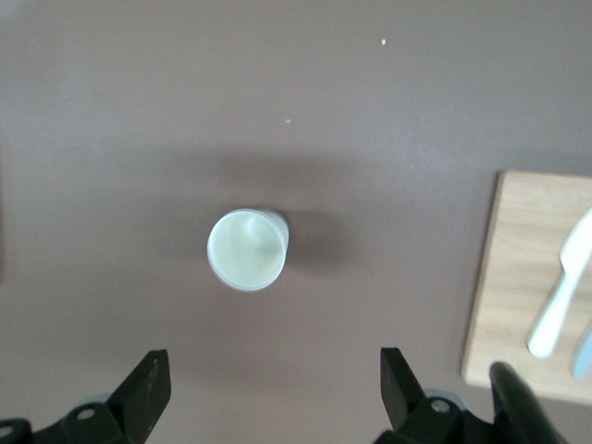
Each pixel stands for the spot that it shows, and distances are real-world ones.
I'd like to know the distance between point x=169, y=212 and point x=524, y=96. ~15.8 inches
Depth reading at point x=379, y=41? Somewhere near 14.3 inches.
Depth check: is point x=279, y=338 in front of point x=524, y=96 from the camera's point of view? True or false? False.
Compute the depth of point x=169, y=212 in camera coordinates. I'd say 16.9 inches.
please estimate depth for point x=464, y=332 Maybe 15.8 inches.
Compute the depth of point x=447, y=236 in camera coordinates. About 15.2 inches from the camera.
